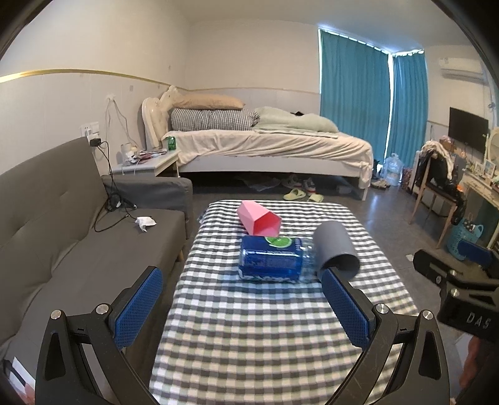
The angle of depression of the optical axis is 26°.
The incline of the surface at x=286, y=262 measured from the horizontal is 58°.
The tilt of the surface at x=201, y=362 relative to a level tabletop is 0°.
